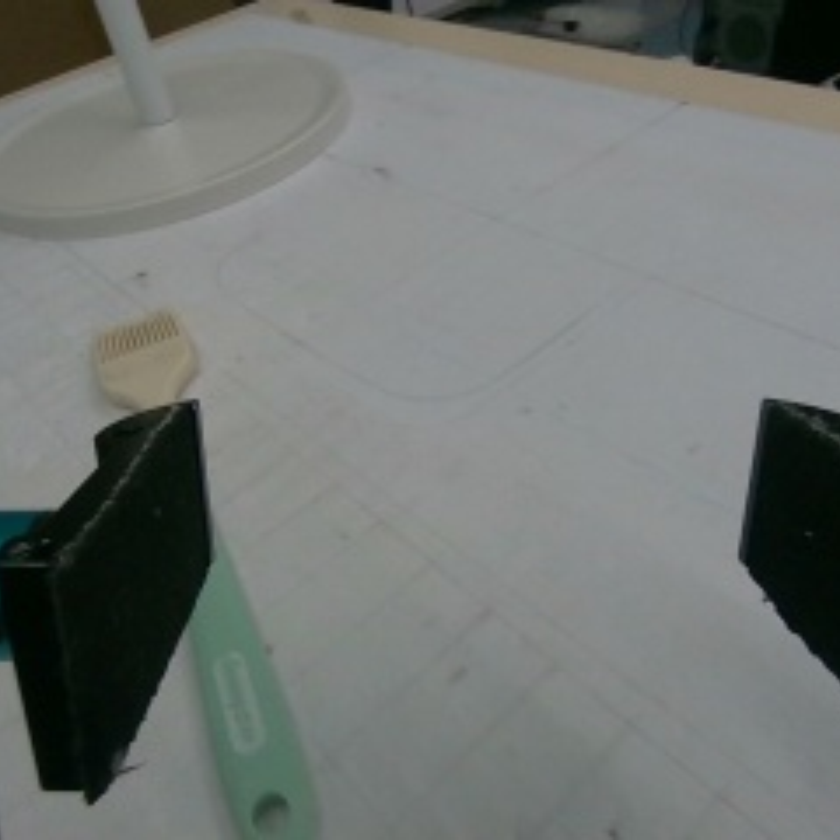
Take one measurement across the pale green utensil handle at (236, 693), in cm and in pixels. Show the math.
True span ≈ 1.6 cm
Edges: (205, 703), (278, 681)
Span in pixels = √((278 − 205)² + (703 − 681)²) = 76 px
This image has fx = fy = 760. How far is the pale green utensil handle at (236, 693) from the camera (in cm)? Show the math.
Distance from the camera = focal length × true span / span in pixels = 760 × 1.6 / 76 = 16.0 cm
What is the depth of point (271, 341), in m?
0.27
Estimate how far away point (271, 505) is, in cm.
20.9
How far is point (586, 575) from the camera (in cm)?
17.7
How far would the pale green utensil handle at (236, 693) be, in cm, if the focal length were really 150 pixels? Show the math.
Distance from the camera = focal length × true span / span in pixels = 150 × 1.6 / 76 = 3.2 cm
